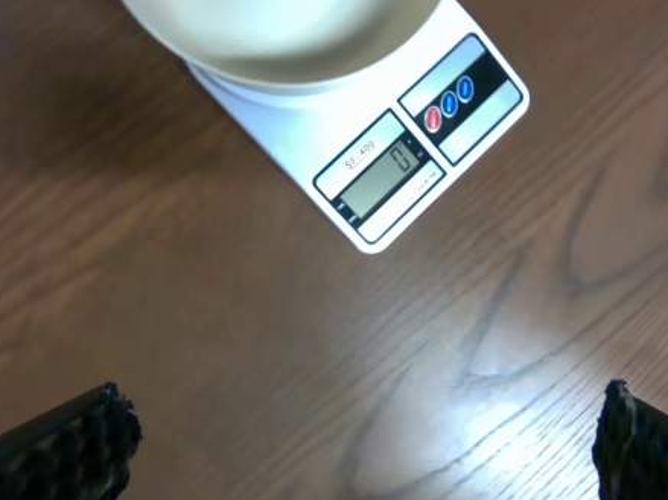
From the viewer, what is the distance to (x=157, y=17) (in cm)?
23.4

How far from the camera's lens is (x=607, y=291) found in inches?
12.85

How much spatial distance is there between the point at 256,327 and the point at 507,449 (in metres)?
0.186

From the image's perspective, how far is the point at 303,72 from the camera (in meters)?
0.274

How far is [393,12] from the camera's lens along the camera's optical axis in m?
0.274

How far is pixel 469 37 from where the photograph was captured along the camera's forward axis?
0.303m

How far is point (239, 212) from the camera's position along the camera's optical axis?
1.047 feet

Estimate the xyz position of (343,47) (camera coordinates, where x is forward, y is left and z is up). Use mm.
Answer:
(282, -6, 116)

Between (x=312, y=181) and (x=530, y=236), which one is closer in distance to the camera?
(x=312, y=181)

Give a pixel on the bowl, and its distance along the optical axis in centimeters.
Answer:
(279,28), 28.7 centimeters

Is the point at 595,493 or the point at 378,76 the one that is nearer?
the point at 378,76

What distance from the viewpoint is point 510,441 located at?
324 millimetres

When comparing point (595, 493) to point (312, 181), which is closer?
point (312, 181)

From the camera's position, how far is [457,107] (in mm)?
306

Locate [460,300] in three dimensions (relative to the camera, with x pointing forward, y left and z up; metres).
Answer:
(0.323, -0.084, -0.033)

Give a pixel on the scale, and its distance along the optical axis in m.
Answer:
[414, 164], 0.307 m

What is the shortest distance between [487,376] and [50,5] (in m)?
0.364

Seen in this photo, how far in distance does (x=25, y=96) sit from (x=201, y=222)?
0.131m

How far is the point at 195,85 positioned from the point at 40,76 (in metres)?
0.094
